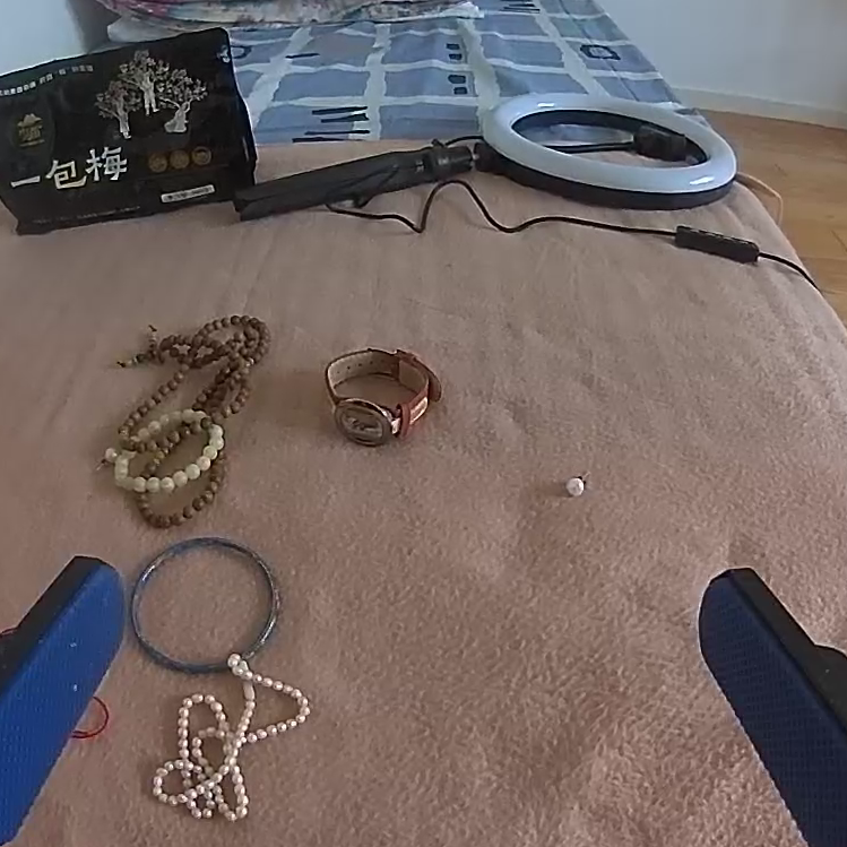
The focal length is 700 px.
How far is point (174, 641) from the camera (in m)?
0.276
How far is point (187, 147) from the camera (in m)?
0.544
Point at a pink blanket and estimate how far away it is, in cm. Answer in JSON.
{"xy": [523, 822], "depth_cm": 21.6}
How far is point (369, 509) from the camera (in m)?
0.330
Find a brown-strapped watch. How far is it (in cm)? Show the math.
Position in the image: (372, 424)
Endpoints: (334, 405), (438, 382)
Apparent size = √((438 − 334)² + (405 − 382)²) = 107 px
Real size ≈ 6.0 cm
Depth = focal length × real size ÷ apparent size = 700 × 6.0 ÷ 107 = 39.3 cm
